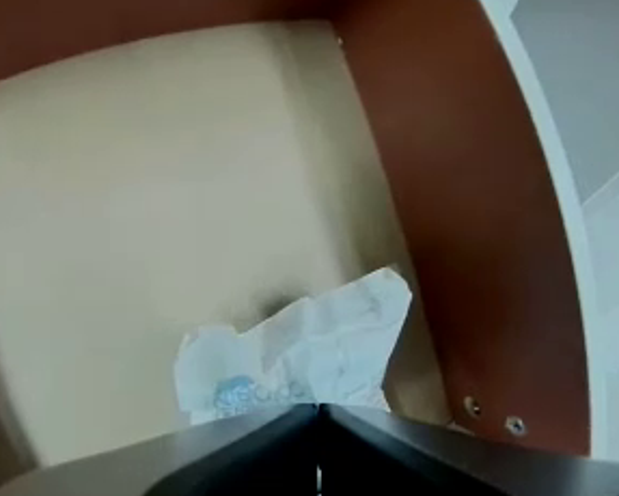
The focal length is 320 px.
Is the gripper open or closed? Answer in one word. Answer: Closed
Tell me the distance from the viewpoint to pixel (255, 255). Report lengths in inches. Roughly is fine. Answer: 7 inches
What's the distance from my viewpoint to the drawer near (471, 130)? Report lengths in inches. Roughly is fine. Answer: 5 inches
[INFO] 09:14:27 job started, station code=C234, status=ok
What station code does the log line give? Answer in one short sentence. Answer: The station code is C234.
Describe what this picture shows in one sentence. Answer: A dark gripper is over a crumpled white piece of paper-like material with blue print, inside a drawer-like box with reddish-brown sides and a beige bottom.
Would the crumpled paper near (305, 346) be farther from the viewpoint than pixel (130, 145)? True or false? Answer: false
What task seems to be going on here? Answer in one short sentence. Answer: The gripper seems to be picking up or putting down a crumpled white item in a drawer-like box.
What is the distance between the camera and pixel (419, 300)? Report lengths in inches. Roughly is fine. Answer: 7 inches
